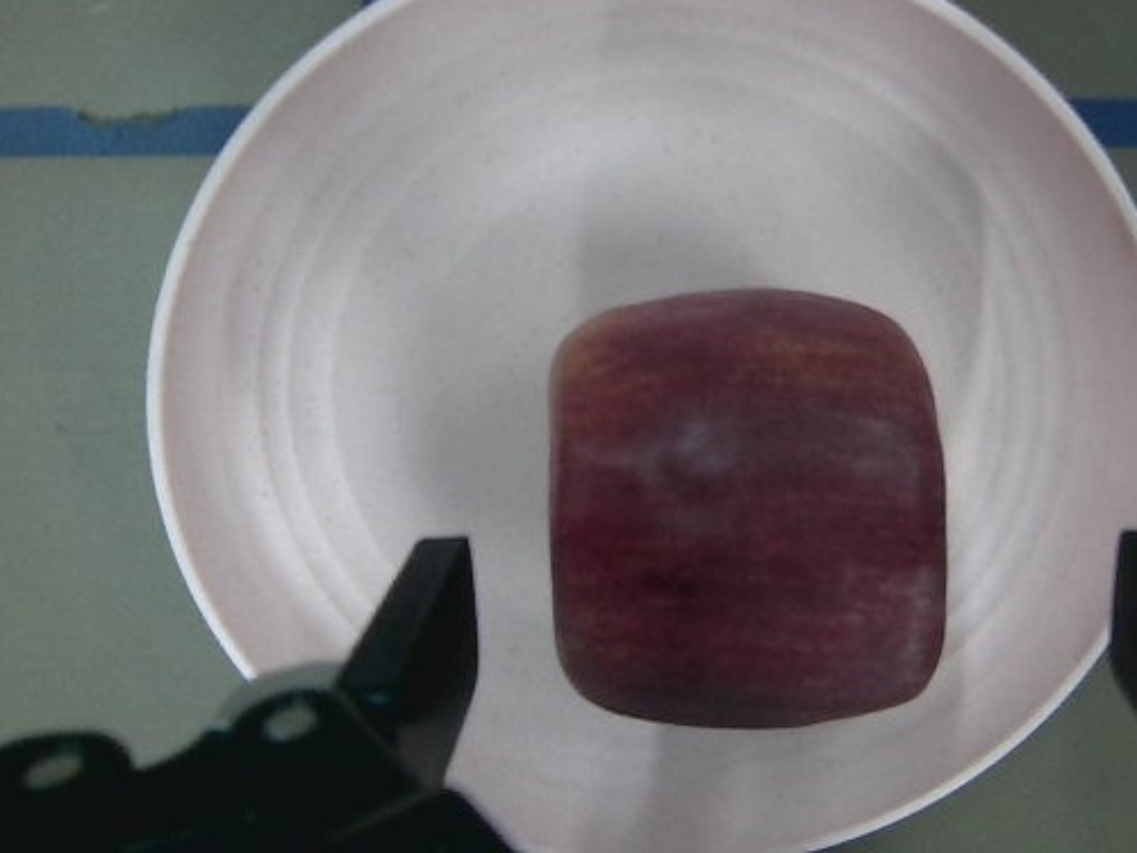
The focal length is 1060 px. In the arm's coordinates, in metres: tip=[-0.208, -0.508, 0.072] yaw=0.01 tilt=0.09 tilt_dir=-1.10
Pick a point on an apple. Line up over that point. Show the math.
Apple: at (749, 510)
Going straight down, the gripper lands at: (790, 561)
Error right in the picture ≈ -0.006 m
Error up in the picture ≈ 0.010 m
Picture right, in the arm's axes = (cos(yaw), sin(yaw)) = (cos(0.01), sin(0.01)) = (1.000, 0.010)
Picture up, in the arm's axes = (-sin(yaw), cos(yaw)) = (-0.010, 1.000)
Move = error right × picture right + error up × picture up = -0.006 × (1.000, 0.010) + 0.010 × (-0.010, 1.000) = (-0.006, 0.010) m
Target = tip + move = (-0.208, -0.508) + (-0.006, 0.010) = (-0.214, -0.498) m
Length of the move = √((-0.006)² + 0.010²) = 0.012 m
Lined up to begin with (within 0.02 m)? 0.012 < 0.02, so yes
